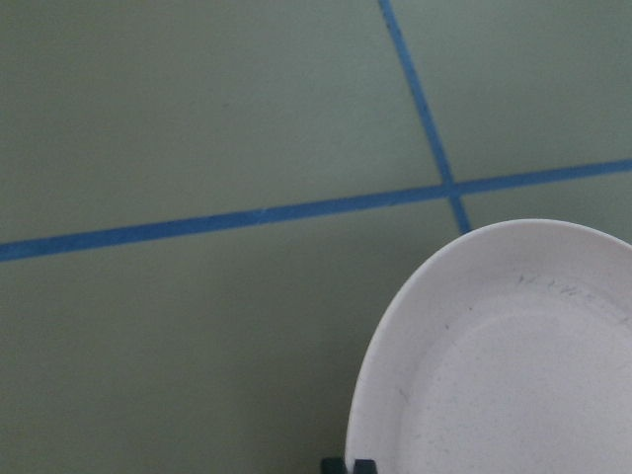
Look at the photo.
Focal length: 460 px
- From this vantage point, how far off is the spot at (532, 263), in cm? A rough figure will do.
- Close to 23 cm.
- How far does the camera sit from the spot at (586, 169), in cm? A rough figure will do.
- Looks like 34 cm.
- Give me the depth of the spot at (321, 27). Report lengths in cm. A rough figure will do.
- About 33 cm.
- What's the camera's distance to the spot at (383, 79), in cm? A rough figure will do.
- 33 cm or so.
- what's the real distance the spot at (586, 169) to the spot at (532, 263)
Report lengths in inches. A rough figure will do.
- Close to 6 in.
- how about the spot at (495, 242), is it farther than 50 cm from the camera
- no
